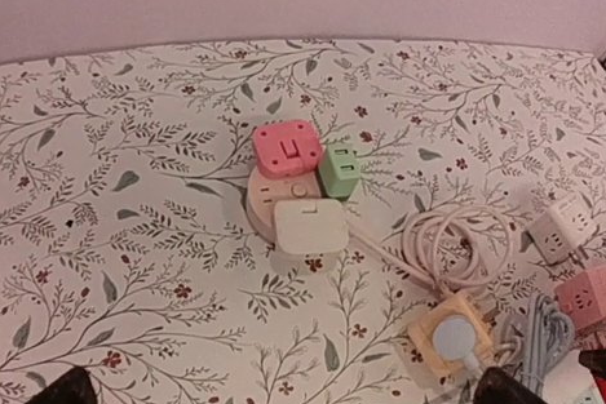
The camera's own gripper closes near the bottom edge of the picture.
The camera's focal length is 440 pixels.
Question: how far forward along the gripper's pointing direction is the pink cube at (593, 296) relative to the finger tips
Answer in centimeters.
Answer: 22.7

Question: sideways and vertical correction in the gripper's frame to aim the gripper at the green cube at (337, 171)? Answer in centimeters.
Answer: right: 4.7 and down: 7.5

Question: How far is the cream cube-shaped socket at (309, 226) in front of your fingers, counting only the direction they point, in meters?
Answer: 0.275

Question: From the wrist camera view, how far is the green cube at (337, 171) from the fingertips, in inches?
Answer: 12.2

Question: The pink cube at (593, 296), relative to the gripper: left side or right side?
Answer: right

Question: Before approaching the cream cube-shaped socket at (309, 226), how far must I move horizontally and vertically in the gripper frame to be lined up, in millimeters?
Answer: right: 22 and down: 120

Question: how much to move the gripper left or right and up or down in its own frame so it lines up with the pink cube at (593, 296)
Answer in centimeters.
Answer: right: 32.8 and down: 18.8

